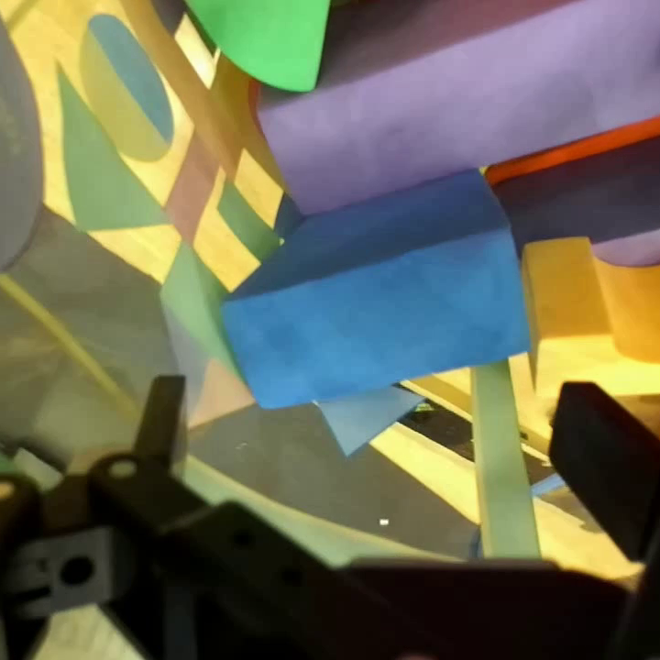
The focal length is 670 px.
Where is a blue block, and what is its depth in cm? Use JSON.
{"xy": [377, 305], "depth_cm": 17.9}
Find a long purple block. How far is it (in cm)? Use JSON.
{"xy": [466, 83], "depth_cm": 17.8}
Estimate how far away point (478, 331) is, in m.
0.175
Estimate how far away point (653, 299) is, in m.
0.202
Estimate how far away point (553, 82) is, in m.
0.175
